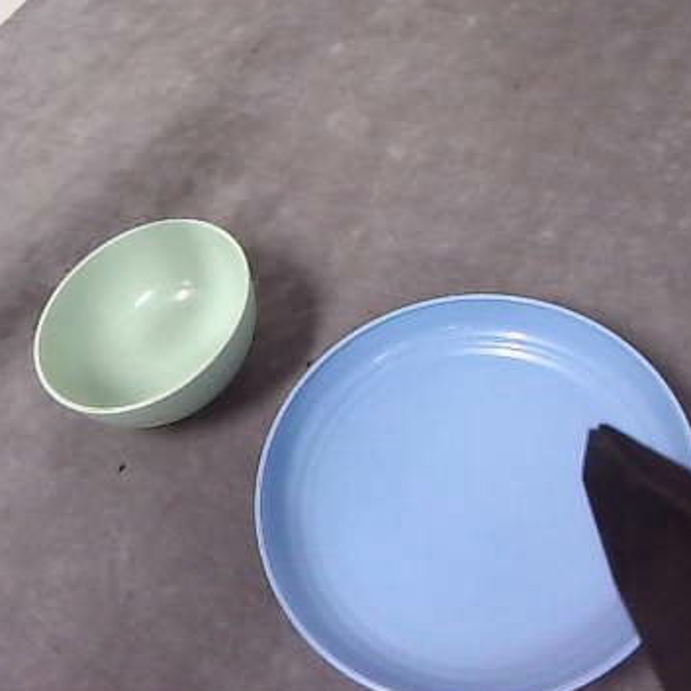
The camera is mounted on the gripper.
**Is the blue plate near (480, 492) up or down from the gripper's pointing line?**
Down

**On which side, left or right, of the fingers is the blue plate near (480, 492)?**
Right

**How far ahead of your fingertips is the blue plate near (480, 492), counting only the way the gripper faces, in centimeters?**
24.0 centimeters

